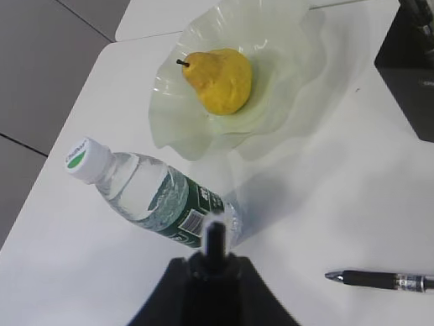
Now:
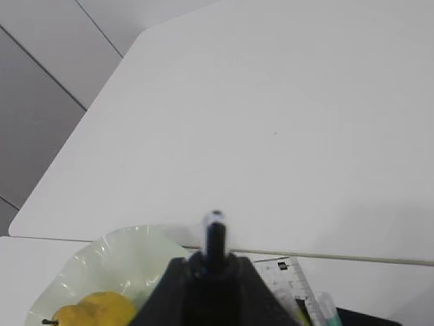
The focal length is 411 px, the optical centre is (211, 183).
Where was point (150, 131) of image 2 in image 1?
out of view
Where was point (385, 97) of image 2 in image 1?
out of view
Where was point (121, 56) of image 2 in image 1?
out of view
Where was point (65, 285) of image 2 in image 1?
[182, 54]
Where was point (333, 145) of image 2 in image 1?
out of view
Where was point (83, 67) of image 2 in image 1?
out of view
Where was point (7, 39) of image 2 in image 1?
out of view
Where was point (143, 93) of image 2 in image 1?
out of view
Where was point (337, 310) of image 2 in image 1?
out of view
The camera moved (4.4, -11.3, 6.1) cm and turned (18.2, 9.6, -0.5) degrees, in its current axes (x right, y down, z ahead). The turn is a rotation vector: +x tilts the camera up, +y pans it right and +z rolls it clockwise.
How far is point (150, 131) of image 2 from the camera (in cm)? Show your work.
Match in image 1: out of view, so can't triangulate
Depth by eye ≈ 70.9 cm
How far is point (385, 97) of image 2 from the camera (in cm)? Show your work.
Match in image 1: out of view, so can't triangulate
Depth by eye ≈ 46.6 cm
